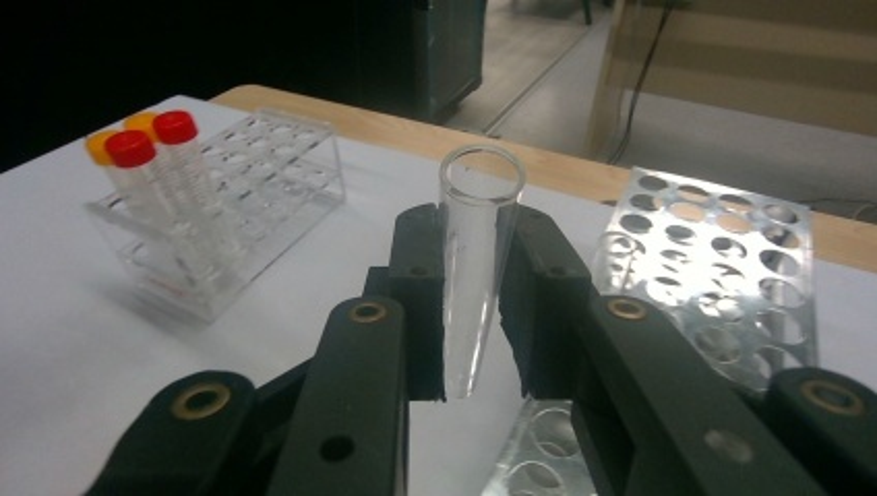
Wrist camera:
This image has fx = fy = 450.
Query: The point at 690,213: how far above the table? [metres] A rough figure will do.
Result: 0.07 metres.
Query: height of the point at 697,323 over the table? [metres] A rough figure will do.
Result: 0.07 metres.
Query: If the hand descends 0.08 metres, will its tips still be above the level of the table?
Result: Yep.
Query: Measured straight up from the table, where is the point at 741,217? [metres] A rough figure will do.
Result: 0.07 metres.
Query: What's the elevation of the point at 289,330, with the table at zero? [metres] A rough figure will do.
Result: 0.00 metres.
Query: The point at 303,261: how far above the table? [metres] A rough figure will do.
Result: 0.00 metres.
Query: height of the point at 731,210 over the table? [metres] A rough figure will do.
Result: 0.07 metres.
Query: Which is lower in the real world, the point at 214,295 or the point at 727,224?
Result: The point at 214,295.
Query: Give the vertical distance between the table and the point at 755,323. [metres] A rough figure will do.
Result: 0.07 metres.
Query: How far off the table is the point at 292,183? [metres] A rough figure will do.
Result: 0.03 metres.
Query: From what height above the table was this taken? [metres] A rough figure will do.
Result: 0.24 metres.
